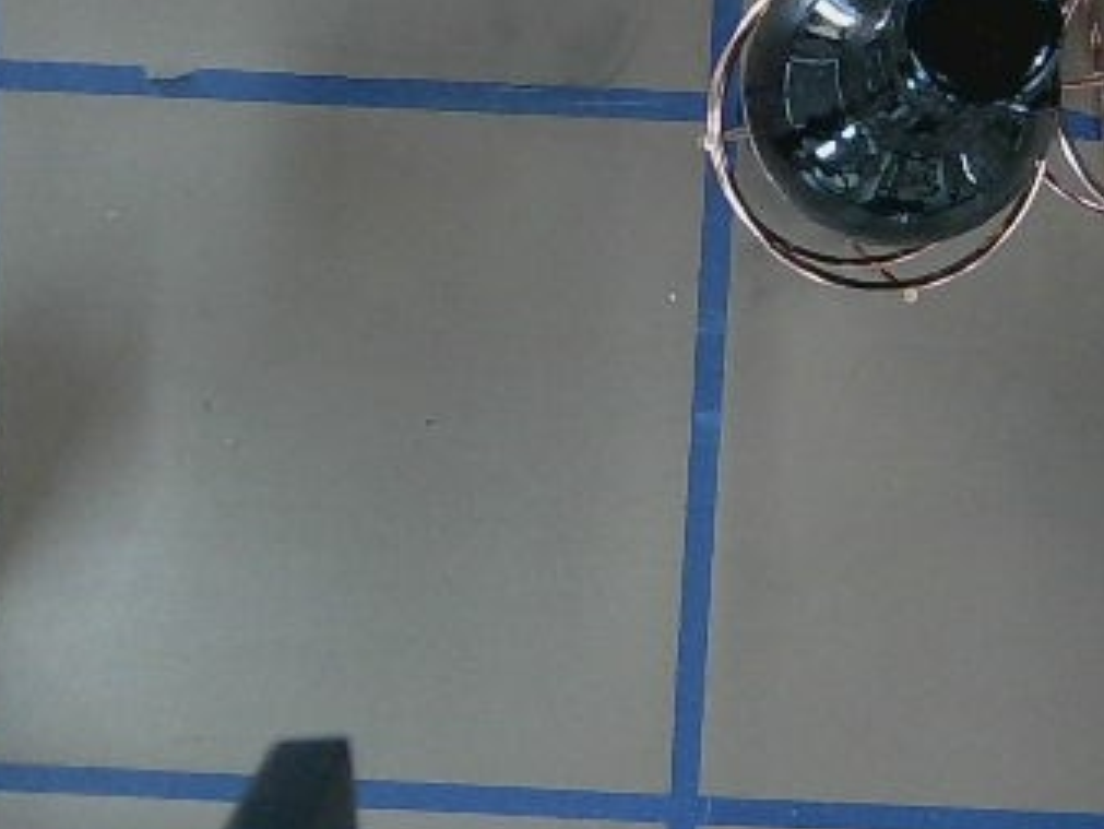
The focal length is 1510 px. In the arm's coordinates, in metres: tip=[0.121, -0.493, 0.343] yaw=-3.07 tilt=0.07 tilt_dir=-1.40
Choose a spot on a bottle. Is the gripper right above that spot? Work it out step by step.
Bottle: pixel (902, 63)
Where the gripper would land: (744, 355)
Offset right in the picture ≈ 0.023 m
Offset up in the picture ≈ 0.079 m
Picture right, in the arm's axes = (cos(yaw), sin(yaw)) = (cos(-3.07), sin(-3.07)) = (-0.997, -0.072)
Picture up, in the arm's axes = (-sin(yaw), cos(yaw)) = (0.072, -0.997)
Move = offset right × picture right + offset up × picture up = 0.023 × (-0.997, -0.072) + 0.079 × (0.072, -0.997) = (-0.017, -0.080) m
New position = tip + move = (0.121, -0.493) + (-0.017, -0.080) = (0.104, -0.573) m
Length of the move = √((-0.017)² + (-0.080)²) = 0.082 m
Lined up (within 0.02 m)? 0.082 ≥ 0.02, so no
